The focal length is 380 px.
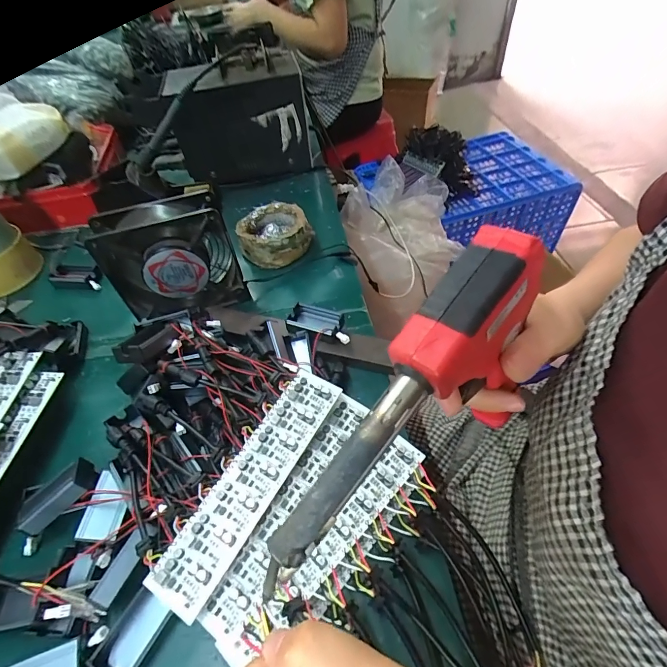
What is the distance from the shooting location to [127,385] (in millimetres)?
353

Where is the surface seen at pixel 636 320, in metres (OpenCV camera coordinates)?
(0.154, -0.006, 0.195)

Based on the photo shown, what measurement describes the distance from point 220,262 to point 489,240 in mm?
331

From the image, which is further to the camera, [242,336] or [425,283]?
[425,283]

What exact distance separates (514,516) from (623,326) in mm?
195

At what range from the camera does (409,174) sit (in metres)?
1.12

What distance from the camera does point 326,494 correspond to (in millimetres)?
145

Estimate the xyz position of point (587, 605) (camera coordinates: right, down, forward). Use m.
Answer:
(0.119, 0.127, 0.179)

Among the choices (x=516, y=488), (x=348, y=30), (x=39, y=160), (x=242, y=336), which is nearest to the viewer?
(x=516, y=488)

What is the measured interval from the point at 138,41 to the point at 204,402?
724mm

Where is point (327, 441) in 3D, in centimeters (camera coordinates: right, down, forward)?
(-0.5, 8.3, 29.6)

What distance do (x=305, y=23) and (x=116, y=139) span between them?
1.908 ft

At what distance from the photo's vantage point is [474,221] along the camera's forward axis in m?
1.09

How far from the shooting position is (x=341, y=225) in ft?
2.44

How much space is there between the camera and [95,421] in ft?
1.15

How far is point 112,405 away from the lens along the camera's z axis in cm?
36.0

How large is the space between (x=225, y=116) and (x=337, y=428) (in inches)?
17.25

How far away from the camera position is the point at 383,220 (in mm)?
824

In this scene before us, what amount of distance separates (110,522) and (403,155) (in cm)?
113.5

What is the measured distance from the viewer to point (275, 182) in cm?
59.7

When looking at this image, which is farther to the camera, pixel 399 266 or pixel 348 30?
pixel 348 30

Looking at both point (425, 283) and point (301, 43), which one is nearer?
point (425, 283)

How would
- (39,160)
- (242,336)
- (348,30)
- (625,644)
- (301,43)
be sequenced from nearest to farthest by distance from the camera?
(625,644), (242,336), (39,160), (301,43), (348,30)
